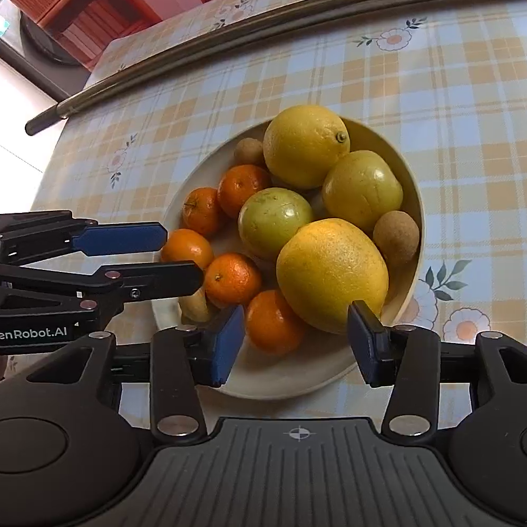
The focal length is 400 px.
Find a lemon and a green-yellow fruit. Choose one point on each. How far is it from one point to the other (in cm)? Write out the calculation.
Lemon: at (328, 267), depth ≈ 18.8 cm
Green-yellow fruit: at (360, 188), depth ≈ 21.4 cm
Gap in the image plane ≈ 4.4 cm
Depth gap = 21.4 − 18.8 = 2.6 cm
Straight-line distance = √(gap in the image plane² + depth gap²) = √(4.4² + 2.6²) = 5.1 cm
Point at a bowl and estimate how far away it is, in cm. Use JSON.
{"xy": [322, 357], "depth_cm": 21.8}
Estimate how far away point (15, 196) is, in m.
1.09
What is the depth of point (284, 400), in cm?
22.1
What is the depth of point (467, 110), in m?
0.25
